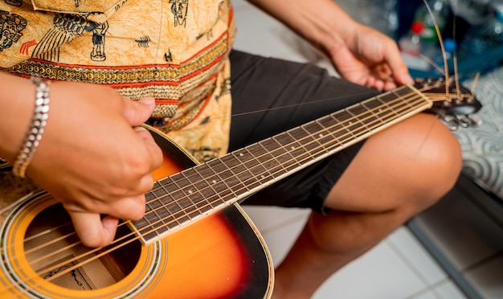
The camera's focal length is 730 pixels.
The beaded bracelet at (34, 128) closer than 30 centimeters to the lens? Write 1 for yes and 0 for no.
0
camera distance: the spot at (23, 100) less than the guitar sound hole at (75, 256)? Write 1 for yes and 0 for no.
1
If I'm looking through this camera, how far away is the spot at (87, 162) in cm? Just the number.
54.6
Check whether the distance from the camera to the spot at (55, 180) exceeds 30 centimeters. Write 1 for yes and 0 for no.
1
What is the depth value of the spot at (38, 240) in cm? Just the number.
61.8
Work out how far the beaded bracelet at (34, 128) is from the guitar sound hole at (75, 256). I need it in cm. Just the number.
13.6
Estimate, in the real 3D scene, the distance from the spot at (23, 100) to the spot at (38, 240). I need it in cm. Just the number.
14.4
